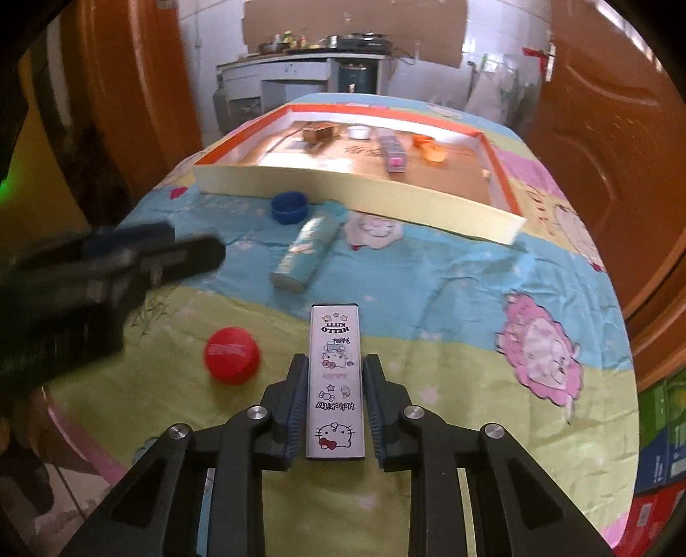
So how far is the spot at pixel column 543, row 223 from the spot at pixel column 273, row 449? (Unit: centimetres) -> 30.5
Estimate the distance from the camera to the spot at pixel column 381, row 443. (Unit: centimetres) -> 7.1
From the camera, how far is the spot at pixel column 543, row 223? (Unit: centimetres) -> 21.3
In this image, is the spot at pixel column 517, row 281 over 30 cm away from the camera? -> no
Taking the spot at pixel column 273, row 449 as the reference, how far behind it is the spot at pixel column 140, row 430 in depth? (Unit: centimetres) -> 3.7
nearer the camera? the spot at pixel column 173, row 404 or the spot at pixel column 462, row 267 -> spot at pixel column 173, row 404
